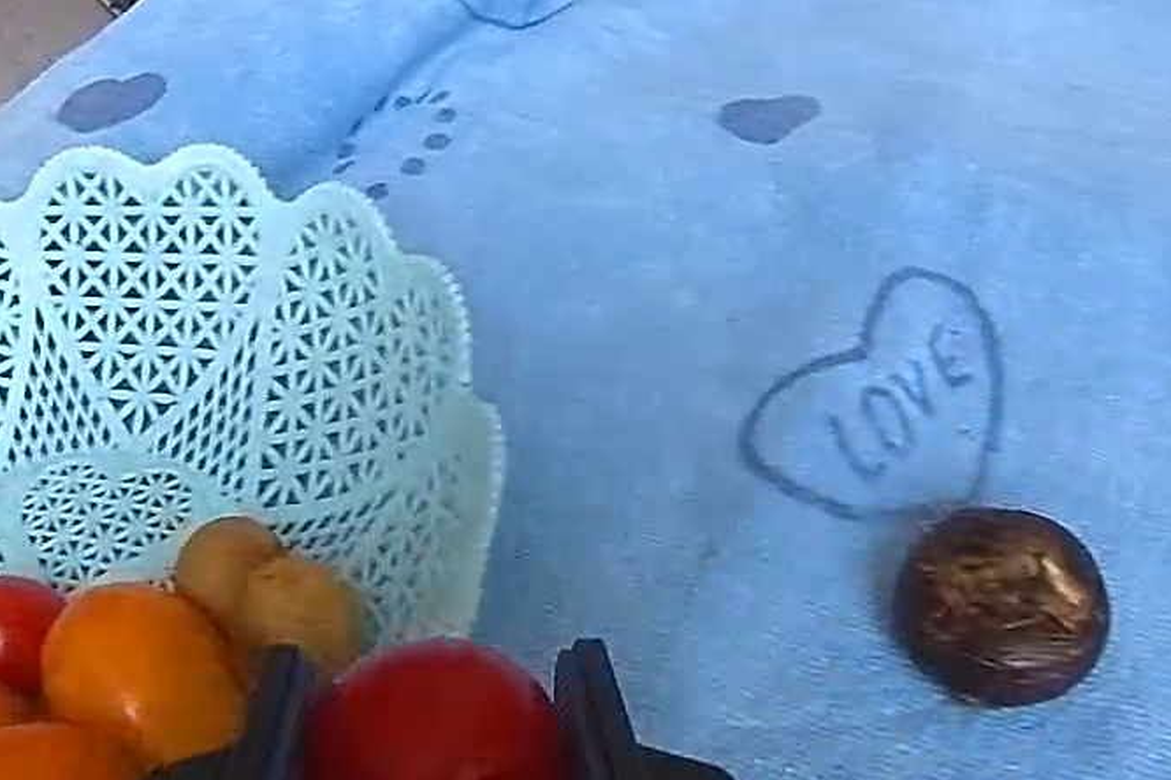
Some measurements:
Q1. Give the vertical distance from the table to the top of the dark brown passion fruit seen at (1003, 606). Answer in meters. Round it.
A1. Measured up from the table, the highest point of the dark brown passion fruit seen at (1003, 606) is at 0.02 metres.

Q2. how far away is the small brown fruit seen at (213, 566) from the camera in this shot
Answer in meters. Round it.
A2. The camera sees the small brown fruit seen at (213, 566) at a depth of 0.21 metres.

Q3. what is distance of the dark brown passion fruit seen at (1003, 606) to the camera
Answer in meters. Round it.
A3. In camera coordinates, the dark brown passion fruit seen at (1003, 606) has a depth of 0.17 metres.

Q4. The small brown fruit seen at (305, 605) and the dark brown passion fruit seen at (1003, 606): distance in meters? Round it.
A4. Between the small brown fruit seen at (305, 605) and the dark brown passion fruit seen at (1003, 606), the distance is 0.12 metres.

